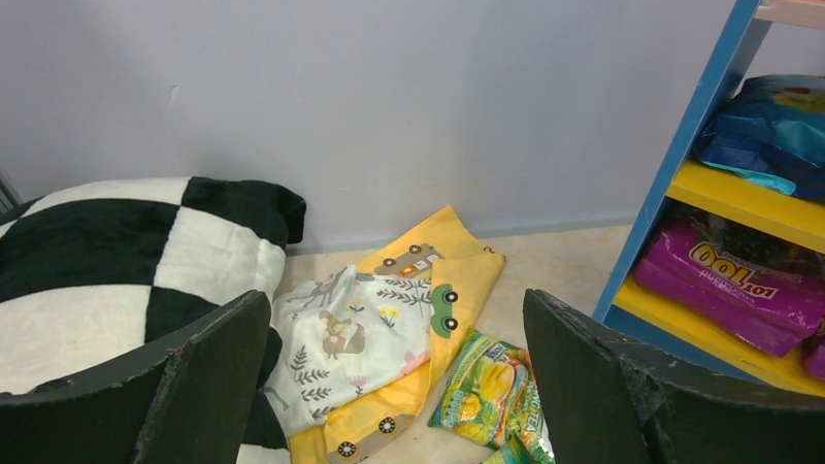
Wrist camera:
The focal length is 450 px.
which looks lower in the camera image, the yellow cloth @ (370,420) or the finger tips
the yellow cloth @ (370,420)

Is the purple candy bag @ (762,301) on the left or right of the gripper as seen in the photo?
right

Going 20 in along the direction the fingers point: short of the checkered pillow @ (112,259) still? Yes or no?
no

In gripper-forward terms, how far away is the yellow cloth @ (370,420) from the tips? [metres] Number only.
0.09

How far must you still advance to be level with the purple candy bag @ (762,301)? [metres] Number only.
0.12

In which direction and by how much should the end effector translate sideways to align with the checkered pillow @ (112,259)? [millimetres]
249 to the left

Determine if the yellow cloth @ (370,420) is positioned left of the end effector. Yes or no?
yes

